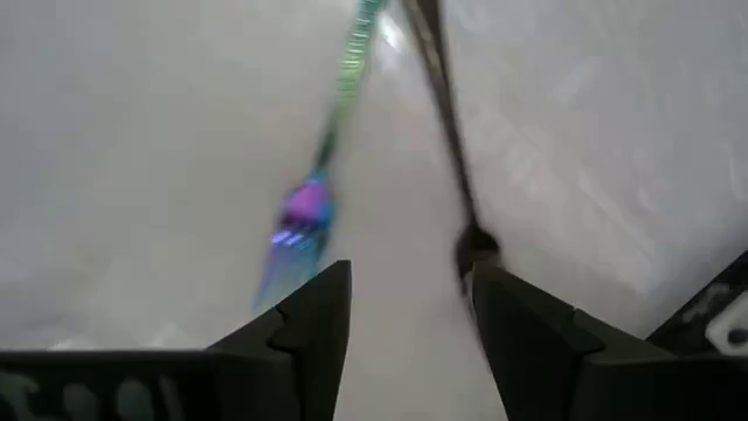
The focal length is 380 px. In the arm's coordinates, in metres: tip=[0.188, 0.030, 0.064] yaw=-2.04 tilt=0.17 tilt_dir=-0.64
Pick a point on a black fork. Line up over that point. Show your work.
Black fork: pixel (448, 139)
Where the gripper would land: (395, 221)
Offset right in the picture: about 0.024 m
Offset up in the picture: about 0.039 m
Picture right, in the arm's axes = (cos(yaw), sin(yaw)) = (cos(-2.04), sin(-2.04)) = (-0.452, -0.892)
Picture up, in the arm's axes = (-sin(yaw), cos(yaw)) = (0.892, -0.452)
Move = offset right * picture right + offset up * picture up = 0.024 * (-0.452, -0.892) + 0.039 * (0.892, -0.452) = (0.024, -0.039) m
New position = tip + move = (0.188, 0.030) + (0.024, -0.039) = (0.212, -0.009) m
Distance to move = sqrt(0.024^2 + (-0.039)^2) = 0.046 m
Lined up already (within 0.02 m)? 0.046 >= 0.02, so no
